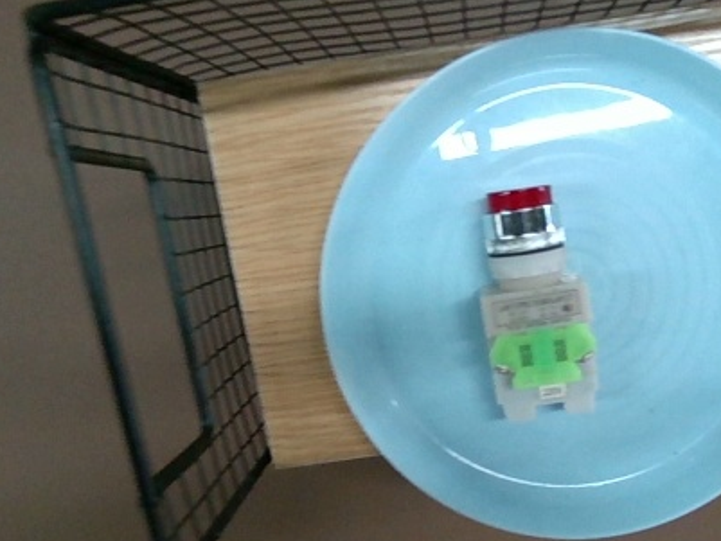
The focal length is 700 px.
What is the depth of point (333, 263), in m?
0.248
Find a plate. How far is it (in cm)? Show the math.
Pixel: (689, 191)
Edge pixels: (578, 29), (578, 538)
Apparent size = 538 - 29 = 509 px
Real size ≈ 18.0 cm
Distance = focal length * real size / apparent size = 700 * 18.0 / 509 = 24.8 cm
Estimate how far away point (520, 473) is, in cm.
27.0
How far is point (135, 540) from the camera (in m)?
0.457
